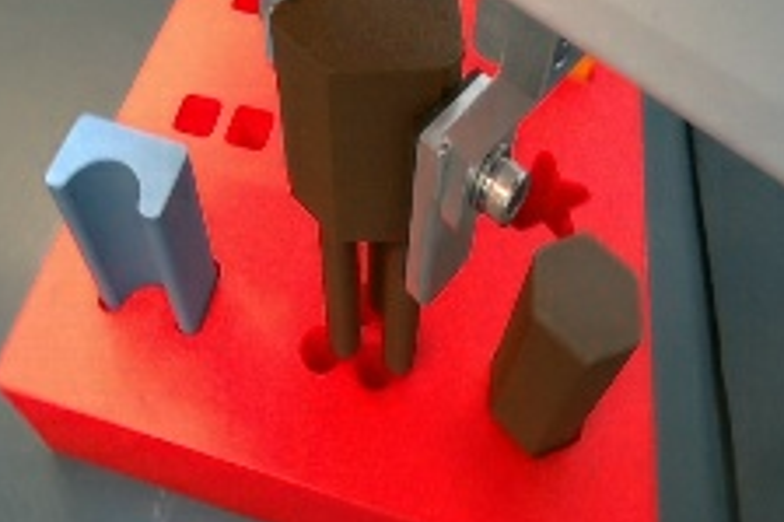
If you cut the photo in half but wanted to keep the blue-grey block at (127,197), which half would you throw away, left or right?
right
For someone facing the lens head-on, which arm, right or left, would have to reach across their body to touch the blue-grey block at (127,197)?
left
